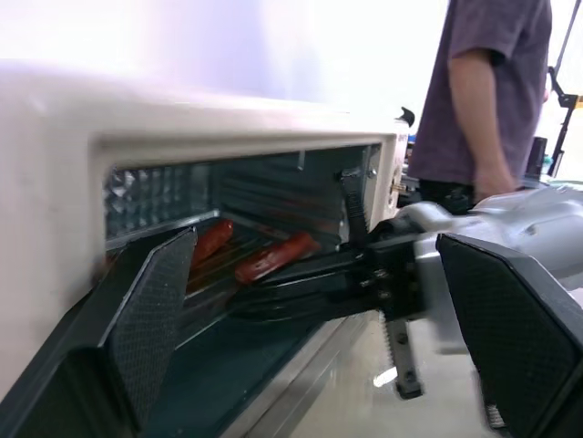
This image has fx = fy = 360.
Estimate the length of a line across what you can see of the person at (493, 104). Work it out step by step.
Physical span ≈ 28.1 cm
Edge pixels: (429, 89), (538, 116)
Span in pixels = √((538 - 429)² + (116 - 89)²) = 112 px
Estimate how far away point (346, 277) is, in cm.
18.5
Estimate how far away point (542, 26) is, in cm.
81.1
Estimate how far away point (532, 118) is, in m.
0.88
